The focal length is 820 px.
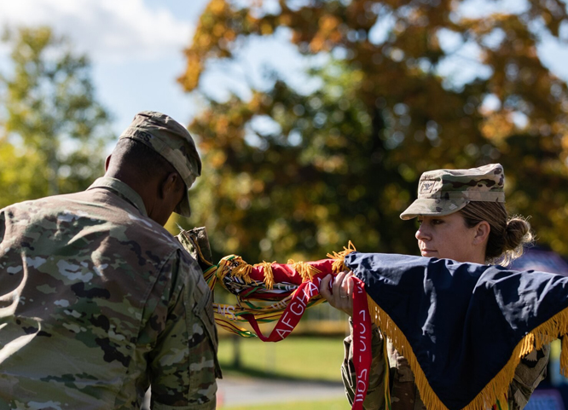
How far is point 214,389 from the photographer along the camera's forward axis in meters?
2.88

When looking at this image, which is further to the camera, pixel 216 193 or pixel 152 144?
pixel 216 193

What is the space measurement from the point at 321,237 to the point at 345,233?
25.5 inches

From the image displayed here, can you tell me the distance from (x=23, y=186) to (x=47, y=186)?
97cm

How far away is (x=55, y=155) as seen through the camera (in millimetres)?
35141

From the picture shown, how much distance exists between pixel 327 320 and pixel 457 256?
6909 centimetres

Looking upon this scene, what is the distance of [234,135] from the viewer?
18.8 meters

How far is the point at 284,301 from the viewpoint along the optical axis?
11.8ft

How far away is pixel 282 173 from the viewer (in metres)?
18.5

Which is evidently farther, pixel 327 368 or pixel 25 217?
pixel 327 368

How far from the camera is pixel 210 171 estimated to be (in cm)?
2011

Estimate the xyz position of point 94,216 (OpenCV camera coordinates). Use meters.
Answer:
(-0.63, 0.04, 2.75)

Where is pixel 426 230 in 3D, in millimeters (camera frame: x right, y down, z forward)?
(624, 113, 3613)

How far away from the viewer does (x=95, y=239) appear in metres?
2.70

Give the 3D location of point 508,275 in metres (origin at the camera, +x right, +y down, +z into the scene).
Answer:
(0.88, 0.28, 3.21)

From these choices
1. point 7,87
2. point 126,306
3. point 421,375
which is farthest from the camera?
point 7,87

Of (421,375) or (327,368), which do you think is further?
(327,368)

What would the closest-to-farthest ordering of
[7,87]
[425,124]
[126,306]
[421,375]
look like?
1. [126,306]
2. [421,375]
3. [425,124]
4. [7,87]

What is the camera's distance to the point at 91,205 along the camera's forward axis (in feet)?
9.16

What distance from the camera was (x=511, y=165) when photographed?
59.6ft

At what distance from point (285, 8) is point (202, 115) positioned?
3.12 meters

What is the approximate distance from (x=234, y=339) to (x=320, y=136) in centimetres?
2437

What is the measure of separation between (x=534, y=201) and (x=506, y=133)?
5.80ft
